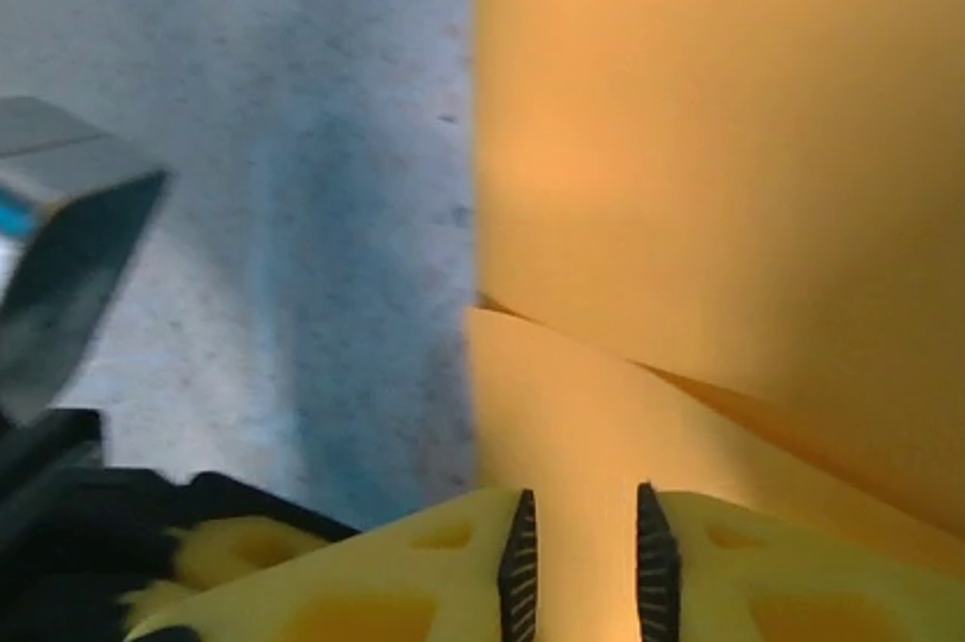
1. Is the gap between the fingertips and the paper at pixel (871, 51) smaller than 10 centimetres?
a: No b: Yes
b
